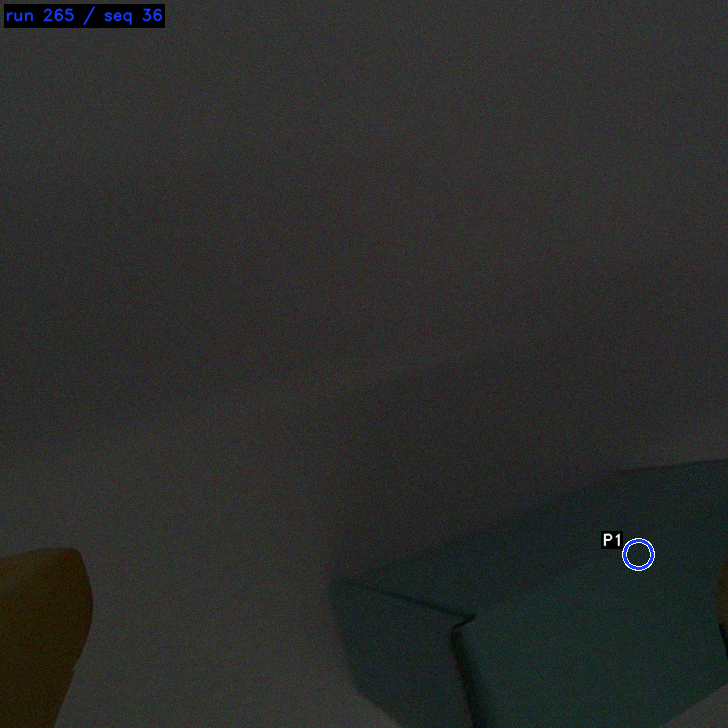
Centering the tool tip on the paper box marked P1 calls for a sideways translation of 0.062 m right.
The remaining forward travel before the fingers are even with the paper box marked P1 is 0.055 m.
